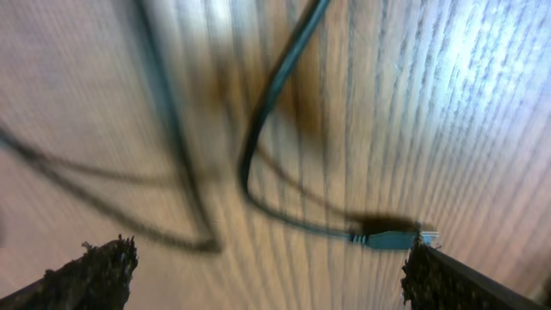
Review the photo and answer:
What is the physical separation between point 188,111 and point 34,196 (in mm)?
109

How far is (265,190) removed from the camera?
0.455ft

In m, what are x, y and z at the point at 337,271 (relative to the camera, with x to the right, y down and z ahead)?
(0.039, 0.072, 0.170)

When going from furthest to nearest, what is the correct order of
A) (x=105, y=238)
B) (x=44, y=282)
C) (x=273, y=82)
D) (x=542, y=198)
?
(x=105, y=238) → (x=542, y=198) → (x=273, y=82) → (x=44, y=282)

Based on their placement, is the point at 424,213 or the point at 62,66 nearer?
the point at 62,66

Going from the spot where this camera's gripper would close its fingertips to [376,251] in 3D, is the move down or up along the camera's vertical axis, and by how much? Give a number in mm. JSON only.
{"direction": "down", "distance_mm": 21}

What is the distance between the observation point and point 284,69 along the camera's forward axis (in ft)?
0.344

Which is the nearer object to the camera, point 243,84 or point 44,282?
point 44,282

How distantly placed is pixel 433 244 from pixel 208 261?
0.131 meters

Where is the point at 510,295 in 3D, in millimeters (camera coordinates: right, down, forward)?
(52, 31, 61)

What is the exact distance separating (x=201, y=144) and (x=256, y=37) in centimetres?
5.3

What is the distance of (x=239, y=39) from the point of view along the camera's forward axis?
0.329 ft

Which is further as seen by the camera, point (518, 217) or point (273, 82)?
point (518, 217)

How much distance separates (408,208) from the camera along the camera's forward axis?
139mm

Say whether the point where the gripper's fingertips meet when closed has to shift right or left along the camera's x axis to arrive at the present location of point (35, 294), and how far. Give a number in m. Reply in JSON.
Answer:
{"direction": "left", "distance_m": 0.049}

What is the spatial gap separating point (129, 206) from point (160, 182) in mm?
27

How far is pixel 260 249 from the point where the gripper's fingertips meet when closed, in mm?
72

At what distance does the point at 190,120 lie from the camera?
0.120 metres

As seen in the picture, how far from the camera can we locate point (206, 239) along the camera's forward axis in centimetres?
16.2

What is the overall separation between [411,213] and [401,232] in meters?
0.013

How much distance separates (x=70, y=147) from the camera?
132 millimetres

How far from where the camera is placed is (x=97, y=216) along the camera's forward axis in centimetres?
15.7

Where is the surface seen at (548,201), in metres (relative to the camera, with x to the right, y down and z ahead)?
(0.130, 0.023, 0.131)

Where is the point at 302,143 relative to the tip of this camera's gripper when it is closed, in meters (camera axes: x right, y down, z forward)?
(0.013, -0.039, 0.027)

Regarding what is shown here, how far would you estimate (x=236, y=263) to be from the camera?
0.566 feet

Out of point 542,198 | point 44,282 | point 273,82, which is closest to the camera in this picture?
point 44,282

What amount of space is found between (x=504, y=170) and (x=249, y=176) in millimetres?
115
